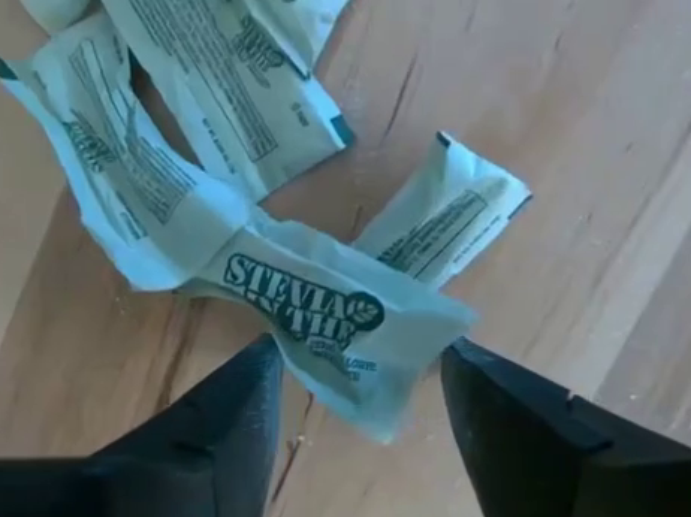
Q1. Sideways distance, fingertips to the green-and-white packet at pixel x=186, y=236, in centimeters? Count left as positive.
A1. 3.7

